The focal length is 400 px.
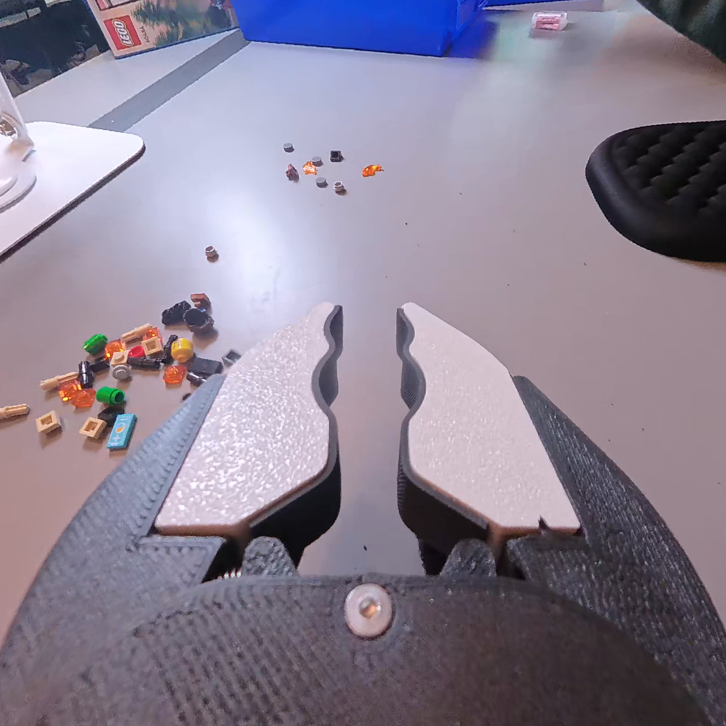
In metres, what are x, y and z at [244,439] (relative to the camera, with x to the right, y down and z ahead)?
(-0.023, 0.014, 0.080)

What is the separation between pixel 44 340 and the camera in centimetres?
22.8

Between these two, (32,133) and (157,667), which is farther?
(32,133)

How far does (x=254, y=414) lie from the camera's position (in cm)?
8.5

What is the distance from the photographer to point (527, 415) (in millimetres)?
84

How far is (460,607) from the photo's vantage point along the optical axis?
5.2cm

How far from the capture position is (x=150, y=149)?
344mm

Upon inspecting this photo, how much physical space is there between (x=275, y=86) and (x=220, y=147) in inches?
4.90

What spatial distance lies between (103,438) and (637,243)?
304 mm

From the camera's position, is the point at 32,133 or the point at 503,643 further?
the point at 32,133

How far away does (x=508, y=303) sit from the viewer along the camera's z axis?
214 mm

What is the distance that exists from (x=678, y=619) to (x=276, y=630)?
0.052 m

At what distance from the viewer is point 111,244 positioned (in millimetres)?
273

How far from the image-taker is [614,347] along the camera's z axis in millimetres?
193

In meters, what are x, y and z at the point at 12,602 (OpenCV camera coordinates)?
(-0.129, 0.087, 0.157)

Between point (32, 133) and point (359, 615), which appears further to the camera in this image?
point (32, 133)

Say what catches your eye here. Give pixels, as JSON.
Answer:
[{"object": "grey worktop", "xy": [462, 324]}]

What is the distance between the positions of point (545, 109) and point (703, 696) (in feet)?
1.309
